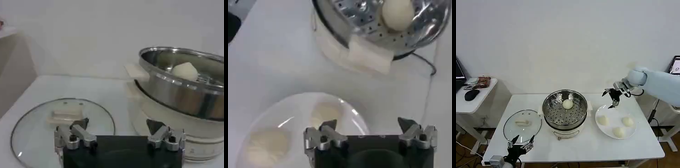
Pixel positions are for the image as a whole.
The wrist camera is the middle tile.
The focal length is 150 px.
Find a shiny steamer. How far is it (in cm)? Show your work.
Location: (383, 20)
Edge pixels: (315, 37), (438, 37)
Apparent size = 438 - 315 = 123 px
True size ≈ 28.9 cm
Depth = focal length * true size / apparent size = 150 * 28.9 / 123 = 35.2 cm
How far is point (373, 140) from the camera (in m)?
0.127
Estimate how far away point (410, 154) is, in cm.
11.4
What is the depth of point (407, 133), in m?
0.136
